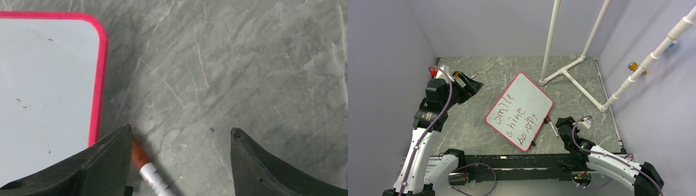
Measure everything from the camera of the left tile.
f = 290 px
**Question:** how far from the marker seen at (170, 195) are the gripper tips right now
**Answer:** 2.7 inches

